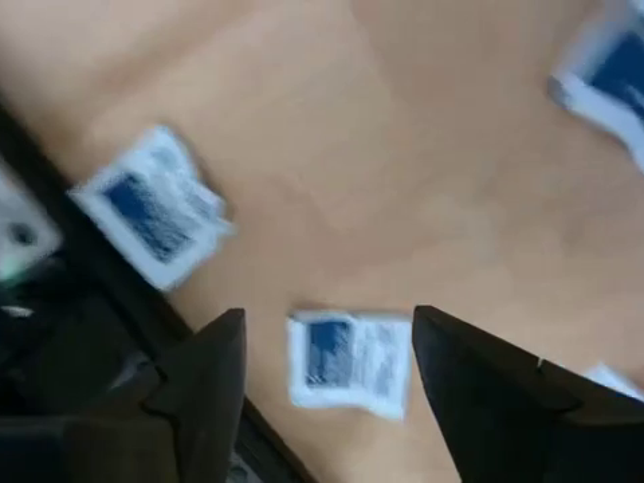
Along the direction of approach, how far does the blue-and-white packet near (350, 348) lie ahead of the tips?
About 55 millimeters, forward only.

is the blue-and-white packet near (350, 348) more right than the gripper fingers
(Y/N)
Y

